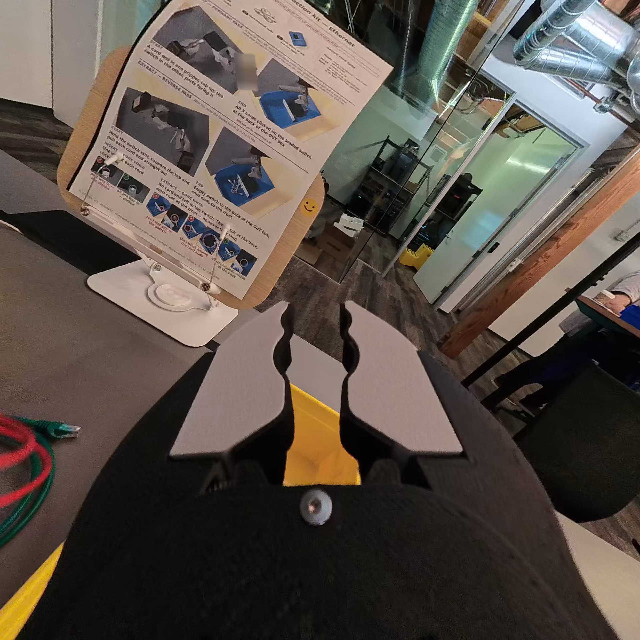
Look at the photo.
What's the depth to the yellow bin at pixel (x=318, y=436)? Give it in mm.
399 mm.
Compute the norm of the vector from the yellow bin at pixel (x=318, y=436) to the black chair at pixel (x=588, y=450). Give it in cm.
106.9 cm.
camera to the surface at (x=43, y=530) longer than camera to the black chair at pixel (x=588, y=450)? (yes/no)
No.
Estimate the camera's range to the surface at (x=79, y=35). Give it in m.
2.213 m.
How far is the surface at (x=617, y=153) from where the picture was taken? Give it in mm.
2949 mm.
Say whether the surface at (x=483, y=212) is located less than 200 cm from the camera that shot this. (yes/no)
No.
